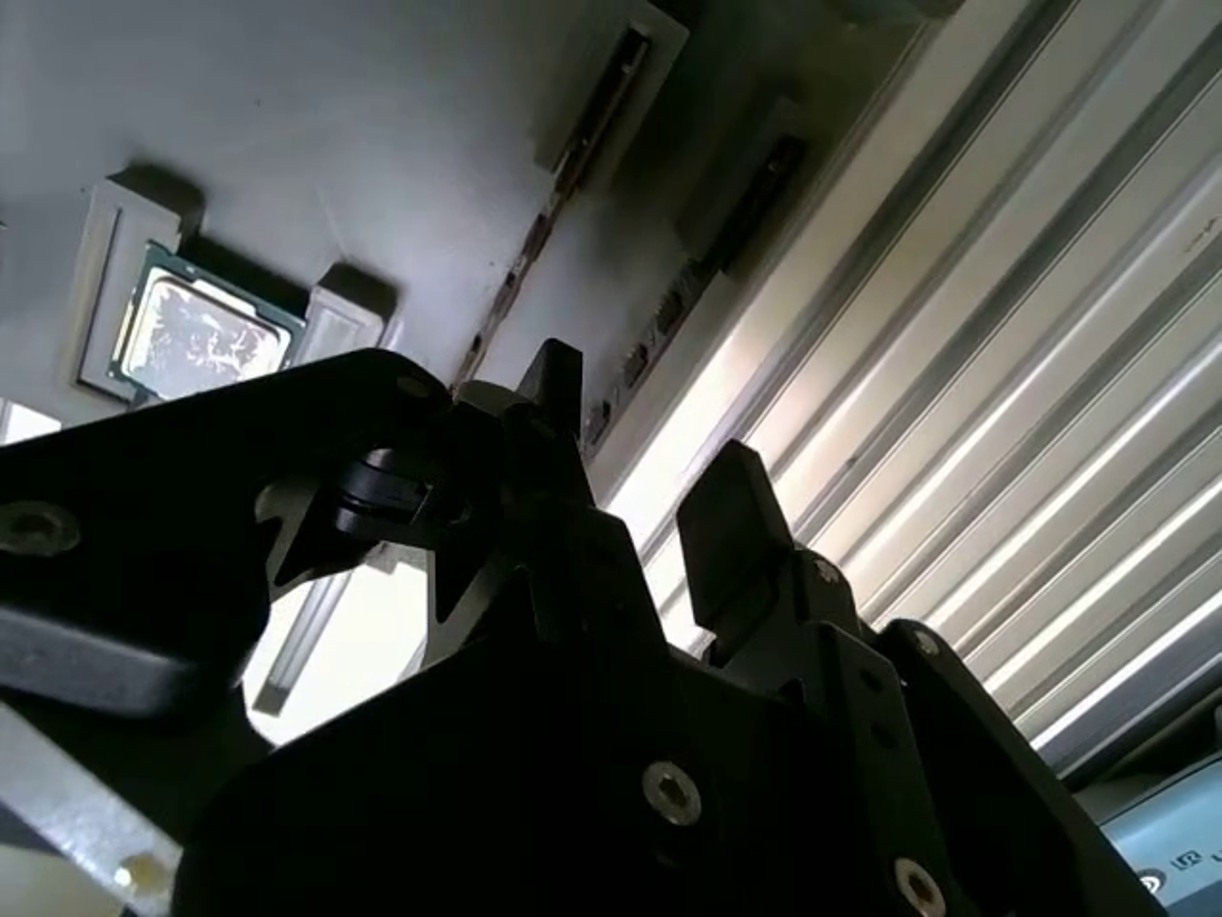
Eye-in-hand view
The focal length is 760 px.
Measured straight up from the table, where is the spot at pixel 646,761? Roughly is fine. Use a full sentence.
Measured up from the table, the spot at pixel 646,761 is at 6 inches.

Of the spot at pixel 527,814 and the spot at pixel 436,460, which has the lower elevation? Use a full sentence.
Of the spot at pixel 527,814 and the spot at pixel 436,460, the spot at pixel 436,460 is lower.

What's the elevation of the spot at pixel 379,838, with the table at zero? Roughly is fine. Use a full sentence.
Relative to the table, the height of the spot at pixel 379,838 is 6 inches.

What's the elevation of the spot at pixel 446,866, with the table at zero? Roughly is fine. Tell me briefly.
The spot at pixel 446,866 is 6 inches above the table.

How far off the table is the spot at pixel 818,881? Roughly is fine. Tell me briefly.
The spot at pixel 818,881 is 6 inches above the table.

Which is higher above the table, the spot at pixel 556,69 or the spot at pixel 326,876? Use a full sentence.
Of the spot at pixel 556,69 and the spot at pixel 326,876, the spot at pixel 326,876 is higher.

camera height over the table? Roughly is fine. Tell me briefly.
The lens's height over the table is 7 inches.

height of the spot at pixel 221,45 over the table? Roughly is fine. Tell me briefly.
The spot at pixel 221,45 is 0 inches above the table.

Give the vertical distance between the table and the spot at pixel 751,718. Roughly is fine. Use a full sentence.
Measured up from the table, the spot at pixel 751,718 is at 5 inches.

